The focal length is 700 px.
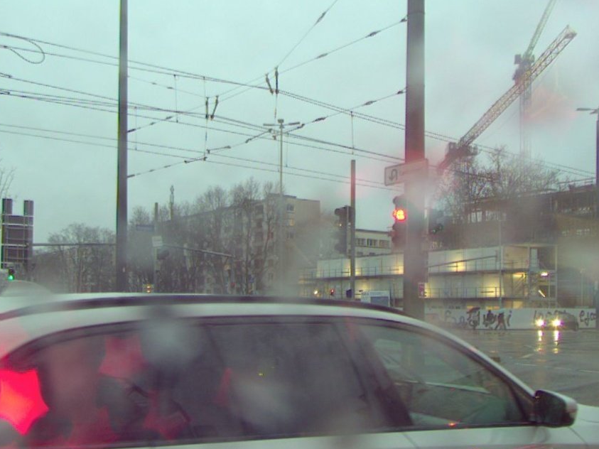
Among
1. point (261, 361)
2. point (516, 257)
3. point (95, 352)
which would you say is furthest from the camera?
point (516, 257)

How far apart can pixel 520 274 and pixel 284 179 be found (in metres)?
71.1

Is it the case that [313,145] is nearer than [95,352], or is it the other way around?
[95,352]

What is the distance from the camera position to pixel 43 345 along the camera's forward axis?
205 centimetres

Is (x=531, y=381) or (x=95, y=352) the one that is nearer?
(x=95, y=352)

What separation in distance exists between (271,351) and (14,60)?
133 cm

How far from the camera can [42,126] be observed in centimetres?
226

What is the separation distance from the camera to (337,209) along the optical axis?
16.2 meters

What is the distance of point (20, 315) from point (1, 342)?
0.43ft

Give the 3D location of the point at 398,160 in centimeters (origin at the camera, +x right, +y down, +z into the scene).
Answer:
(206, -129, 1596)

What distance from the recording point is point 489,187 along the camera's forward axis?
1564 centimetres

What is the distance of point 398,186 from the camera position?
1591cm

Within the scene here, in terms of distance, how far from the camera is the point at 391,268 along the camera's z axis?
15938 mm

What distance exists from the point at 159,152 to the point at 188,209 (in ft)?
6.76

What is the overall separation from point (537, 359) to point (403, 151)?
39.4ft

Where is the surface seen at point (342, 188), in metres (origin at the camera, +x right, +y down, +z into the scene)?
(0.89, -0.75, 16.17)

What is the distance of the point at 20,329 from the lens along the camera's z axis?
1.96m

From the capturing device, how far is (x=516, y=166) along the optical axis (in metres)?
15.4

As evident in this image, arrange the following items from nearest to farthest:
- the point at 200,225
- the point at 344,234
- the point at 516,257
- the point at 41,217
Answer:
the point at 41,217
the point at 344,234
the point at 200,225
the point at 516,257

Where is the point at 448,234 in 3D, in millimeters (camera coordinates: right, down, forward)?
(3076, 245, 15668)

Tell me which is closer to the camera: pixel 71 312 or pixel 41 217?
pixel 71 312

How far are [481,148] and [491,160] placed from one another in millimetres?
365

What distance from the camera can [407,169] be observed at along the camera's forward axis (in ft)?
51.8
